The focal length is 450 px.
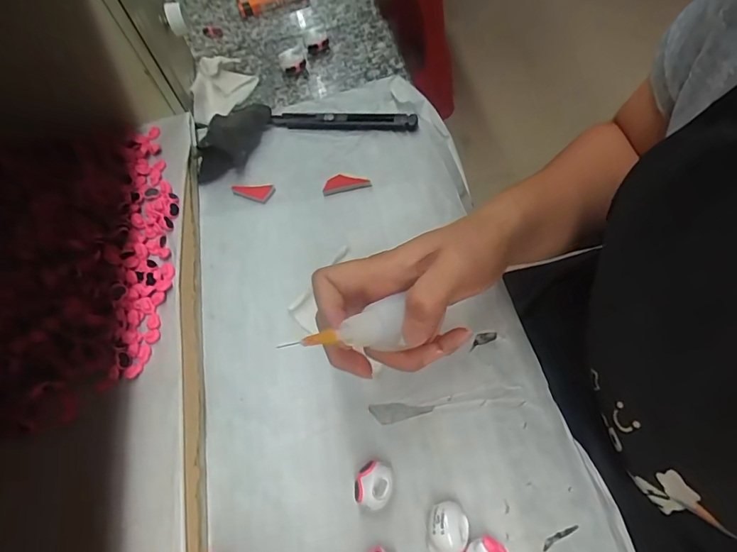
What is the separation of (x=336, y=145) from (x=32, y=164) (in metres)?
0.254

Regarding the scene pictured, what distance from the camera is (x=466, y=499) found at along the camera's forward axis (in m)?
0.261

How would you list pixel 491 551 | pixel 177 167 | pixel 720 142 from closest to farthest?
pixel 720 142 → pixel 491 551 → pixel 177 167

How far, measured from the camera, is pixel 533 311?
0.426 meters

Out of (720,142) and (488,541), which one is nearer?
(720,142)

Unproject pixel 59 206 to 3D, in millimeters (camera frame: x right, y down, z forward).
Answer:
(-240, -54, 352)

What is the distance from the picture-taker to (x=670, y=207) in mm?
231

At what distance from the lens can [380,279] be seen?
9.02 inches

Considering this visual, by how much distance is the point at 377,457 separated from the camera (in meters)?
0.276

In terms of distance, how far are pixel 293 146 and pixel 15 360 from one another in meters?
0.258

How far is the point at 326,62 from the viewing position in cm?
45.1

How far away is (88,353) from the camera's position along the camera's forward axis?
0.988 ft

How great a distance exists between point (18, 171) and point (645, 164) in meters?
0.462

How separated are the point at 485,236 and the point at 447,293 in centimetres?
4.0

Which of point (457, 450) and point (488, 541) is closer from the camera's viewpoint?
point (488, 541)

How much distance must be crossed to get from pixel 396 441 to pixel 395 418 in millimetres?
14

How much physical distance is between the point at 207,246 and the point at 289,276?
0.232ft

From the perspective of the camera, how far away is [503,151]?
1644 mm

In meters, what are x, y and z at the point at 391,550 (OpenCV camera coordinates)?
(0.013, 0.152, 0.250)

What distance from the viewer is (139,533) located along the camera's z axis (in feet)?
0.843

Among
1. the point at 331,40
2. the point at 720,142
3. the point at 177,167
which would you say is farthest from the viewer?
the point at 331,40

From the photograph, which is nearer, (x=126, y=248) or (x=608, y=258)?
(x=608, y=258)

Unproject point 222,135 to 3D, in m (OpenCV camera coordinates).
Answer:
(-0.121, -0.117, 0.377)
